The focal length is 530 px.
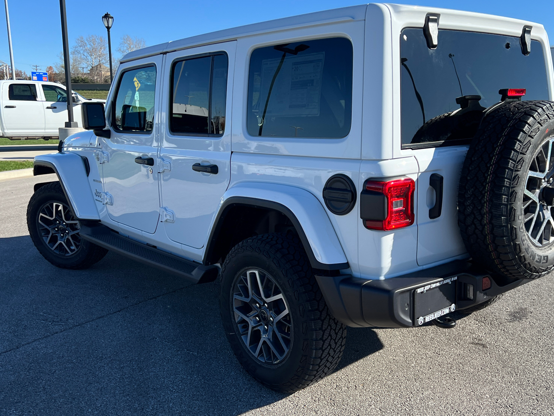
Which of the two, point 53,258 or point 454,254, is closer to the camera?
point 454,254

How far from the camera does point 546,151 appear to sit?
2.77m

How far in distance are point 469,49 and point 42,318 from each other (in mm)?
3650

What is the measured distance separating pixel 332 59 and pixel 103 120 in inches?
99.0

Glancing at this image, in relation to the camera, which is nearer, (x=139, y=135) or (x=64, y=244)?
(x=139, y=135)

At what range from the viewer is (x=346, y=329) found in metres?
3.44

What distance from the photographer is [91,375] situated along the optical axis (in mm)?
3347

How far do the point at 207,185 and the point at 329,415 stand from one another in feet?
5.36

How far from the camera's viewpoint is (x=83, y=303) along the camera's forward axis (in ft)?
14.9

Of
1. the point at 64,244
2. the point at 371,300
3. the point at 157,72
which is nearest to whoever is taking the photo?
the point at 371,300

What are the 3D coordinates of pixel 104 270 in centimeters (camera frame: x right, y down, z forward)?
(-175, 63, 544)

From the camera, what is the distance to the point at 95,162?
194 inches

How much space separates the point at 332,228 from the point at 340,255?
146mm

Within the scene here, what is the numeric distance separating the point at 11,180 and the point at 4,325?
341 inches

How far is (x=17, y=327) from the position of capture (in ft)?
13.3

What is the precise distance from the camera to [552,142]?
9.16 ft

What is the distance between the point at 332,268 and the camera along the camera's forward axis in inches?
108

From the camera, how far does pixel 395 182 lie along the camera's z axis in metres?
2.57

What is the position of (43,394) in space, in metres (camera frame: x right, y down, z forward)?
(-1.38, 1.10, 3.13)

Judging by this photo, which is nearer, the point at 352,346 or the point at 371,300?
the point at 371,300

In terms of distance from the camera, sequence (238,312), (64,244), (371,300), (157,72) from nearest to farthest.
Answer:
(371,300), (238,312), (157,72), (64,244)

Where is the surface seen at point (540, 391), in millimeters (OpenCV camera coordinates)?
(1536, 1067, 3054)

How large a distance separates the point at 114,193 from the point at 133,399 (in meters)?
2.12
